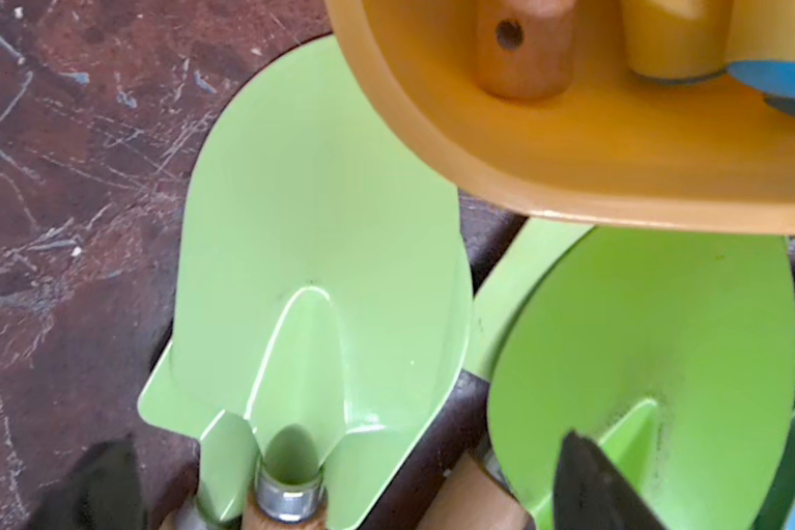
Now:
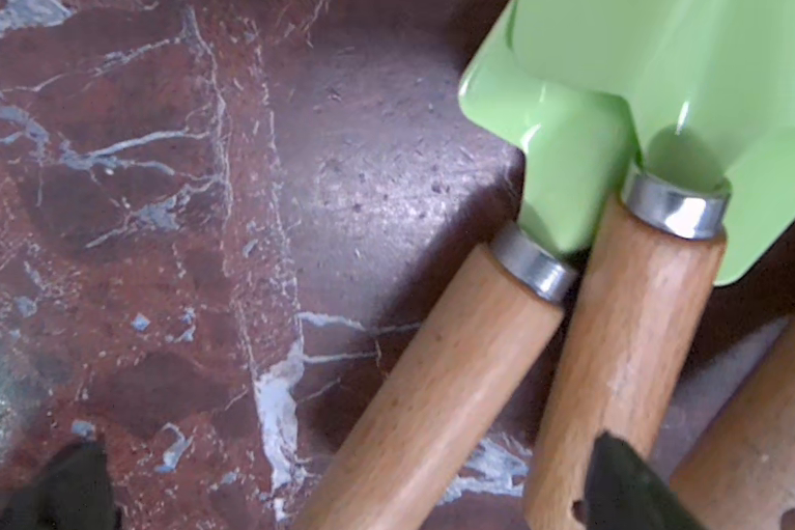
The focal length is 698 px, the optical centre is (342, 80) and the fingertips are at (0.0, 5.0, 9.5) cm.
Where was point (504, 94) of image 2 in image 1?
[171, 408]
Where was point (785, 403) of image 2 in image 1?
out of view
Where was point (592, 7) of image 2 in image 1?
[220, 350]
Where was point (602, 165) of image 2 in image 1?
[245, 458]
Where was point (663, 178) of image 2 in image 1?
[275, 476]
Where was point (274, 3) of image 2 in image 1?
[1, 339]
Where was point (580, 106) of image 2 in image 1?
[228, 414]
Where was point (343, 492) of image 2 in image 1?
out of view
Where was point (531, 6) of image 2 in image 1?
[182, 346]
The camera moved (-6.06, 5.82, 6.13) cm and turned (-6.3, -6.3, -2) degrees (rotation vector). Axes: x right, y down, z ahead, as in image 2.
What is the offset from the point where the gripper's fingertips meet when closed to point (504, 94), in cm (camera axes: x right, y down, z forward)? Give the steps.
Match in image 1: (171, 408)
Lens distortion: small
With the camera's turn undone = (171, 408) rotated by (6.3, 6.3, 2) degrees = (247, 309)
Parallax in x = 247 - 504 = -257 px
Pixels from centre = 247 - 342 = -95 px
Depth = (focal length * move right - pixels from centre * move ahead) / parallax = (698 * (-6.06) - (-95) * 6.13) / (-257) = (-4229.88 - (-582.35)) / (-257) = -3647.53 / (-257) = 14.2 cm
Right of the camera = (x - centre x) * depth / focal length = (504 - 342) * 14.2 / 698 = 3.3 cm
Down from the camera = (y - centre y) * depth / focal length = (94 - 80) * 14.2 / 698 = 0.3 cm
Offset = (right, down, depth) - fingertips = (3.3, 0.3, 14.2) - (0.0, 5.0, 9.5) = (3.3, -4.7, 4.7) cm
Between the fingers? no
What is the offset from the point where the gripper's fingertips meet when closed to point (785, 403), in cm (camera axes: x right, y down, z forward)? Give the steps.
Match in image 1: out of view, so can't triangulate
Depth ≈ 13.8 cm
Right of the camera ≈ 8.8 cm
Down from the camera ≈ 6.0 cm
Offset = (right, down, depth) - fingertips = (8.8, 6.0, 13.8) - (0.0, 5.0, 9.5) = (8.8, 1.0, 4.3) cm
Between the fingers? no
